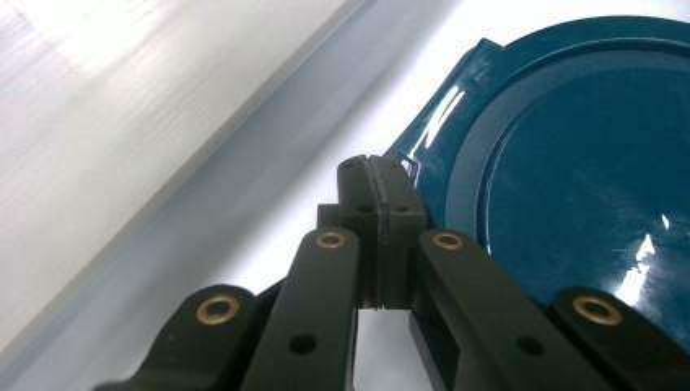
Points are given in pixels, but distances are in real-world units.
Prompt: What's the straight distance from pixel (x=64, y=359) over to pixel (x=129, y=355)?
Response: 2.7 centimeters

Prompt: What's the distance from my viewpoint to pixel (x=685, y=175)?
Response: 9.5 centimeters

Prompt: In the actual world, pixel (x=80, y=373) is how far from pixel (x=637, y=173)?
Response: 21.2 centimeters

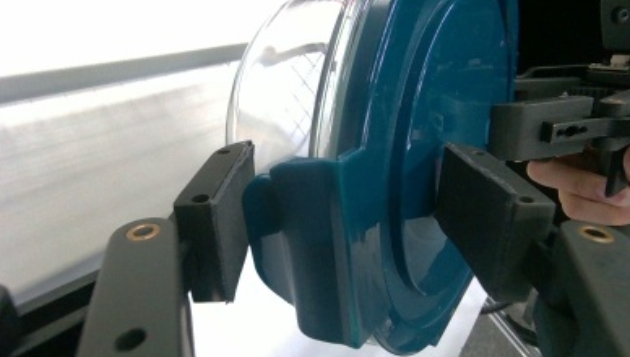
Prompt: What's the straight distance from pixel (x=327, y=354) over to pixel (x=478, y=245)?
Response: 28.2 centimeters

Prompt: What's the distance from my viewpoint to pixel (x=31, y=132)?
Response: 30.2 centimeters

Prompt: In the actual world, pixel (x=297, y=135) is how far from pixel (x=549, y=336)?
Response: 8.2 centimeters

